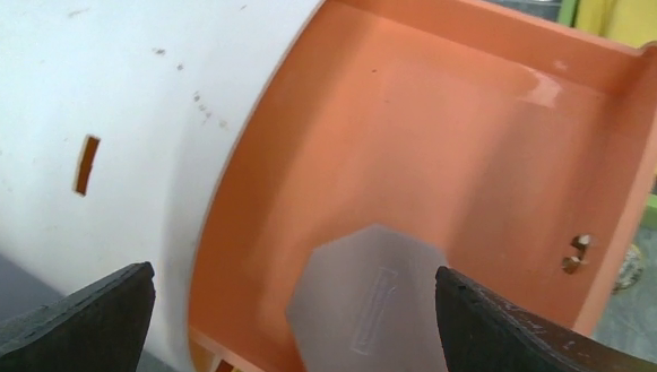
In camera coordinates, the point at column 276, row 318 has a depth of 8.0 in.
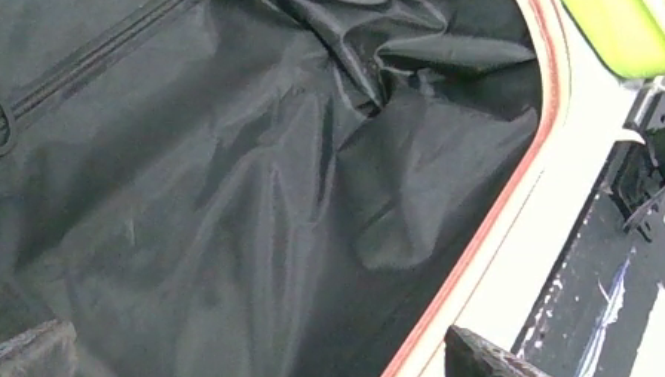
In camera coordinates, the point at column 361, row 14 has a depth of 16.3 in.
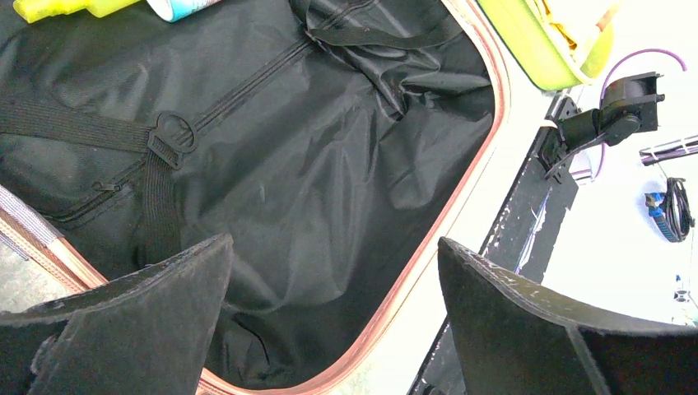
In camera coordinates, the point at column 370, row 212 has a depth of 13.7 in.
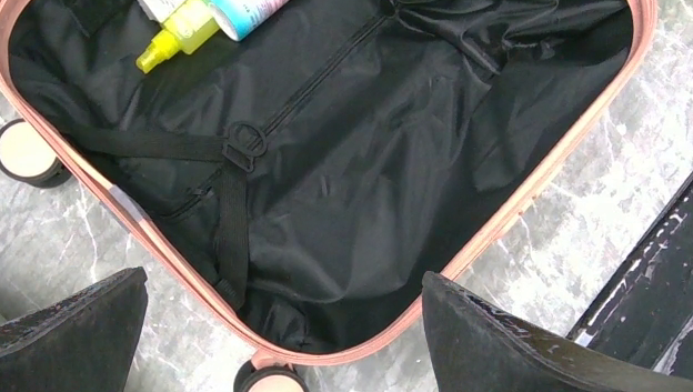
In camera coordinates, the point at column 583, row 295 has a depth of 17.1 in.
